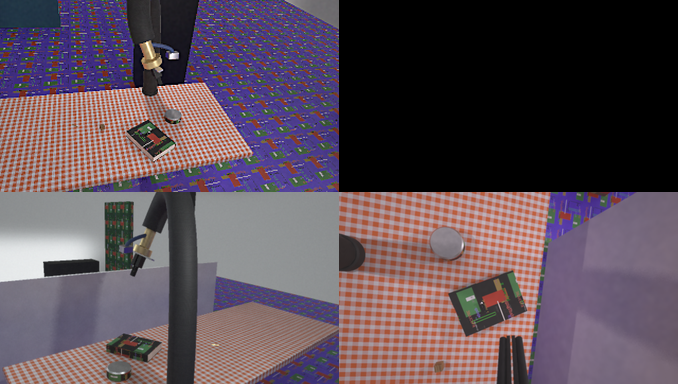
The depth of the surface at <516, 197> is 408 millimeters.
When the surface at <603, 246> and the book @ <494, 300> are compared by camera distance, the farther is the surface at <603, 246>.
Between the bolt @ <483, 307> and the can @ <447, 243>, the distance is 192 millimeters.
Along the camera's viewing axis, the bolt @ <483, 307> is 369 millimeters out.
